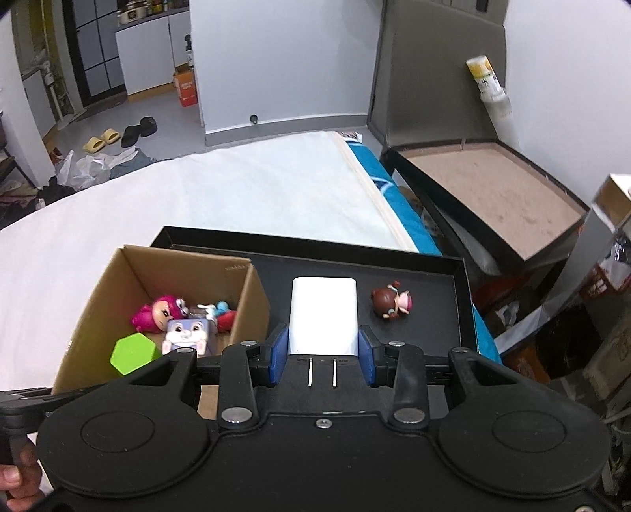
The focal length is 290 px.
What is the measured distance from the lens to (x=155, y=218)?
1.407 ft

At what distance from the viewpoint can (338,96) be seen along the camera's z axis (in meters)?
1.455

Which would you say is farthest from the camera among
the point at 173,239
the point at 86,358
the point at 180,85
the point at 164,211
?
the point at 180,85

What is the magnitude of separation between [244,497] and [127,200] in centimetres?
57.2

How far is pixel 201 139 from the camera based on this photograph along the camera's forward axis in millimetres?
1478

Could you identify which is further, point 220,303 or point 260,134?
point 260,134

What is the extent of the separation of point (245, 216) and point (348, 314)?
35.0 centimetres

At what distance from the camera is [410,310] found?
317 mm

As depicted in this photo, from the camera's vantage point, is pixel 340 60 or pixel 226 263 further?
pixel 340 60

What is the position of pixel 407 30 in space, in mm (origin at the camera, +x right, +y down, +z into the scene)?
(196, -539, 517)

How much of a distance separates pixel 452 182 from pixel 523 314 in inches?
17.98

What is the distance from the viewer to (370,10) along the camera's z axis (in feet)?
3.494

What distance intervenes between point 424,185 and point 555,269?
0.494 m

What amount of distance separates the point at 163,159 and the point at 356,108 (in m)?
1.123

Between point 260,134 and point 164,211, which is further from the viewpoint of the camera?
point 260,134

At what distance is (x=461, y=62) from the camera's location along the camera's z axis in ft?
1.913

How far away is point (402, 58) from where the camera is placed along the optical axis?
1.838 feet

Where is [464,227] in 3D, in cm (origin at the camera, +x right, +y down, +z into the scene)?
(23.8, -5.4, 45.8)

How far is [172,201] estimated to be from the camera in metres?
0.457

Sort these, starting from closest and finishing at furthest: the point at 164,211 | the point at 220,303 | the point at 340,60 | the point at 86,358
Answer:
the point at 86,358 < the point at 220,303 < the point at 164,211 < the point at 340,60

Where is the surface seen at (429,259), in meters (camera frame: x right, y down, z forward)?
(0.133, 0.001, 0.356)

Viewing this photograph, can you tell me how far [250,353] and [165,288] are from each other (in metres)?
0.258

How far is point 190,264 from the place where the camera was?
26.9 cm
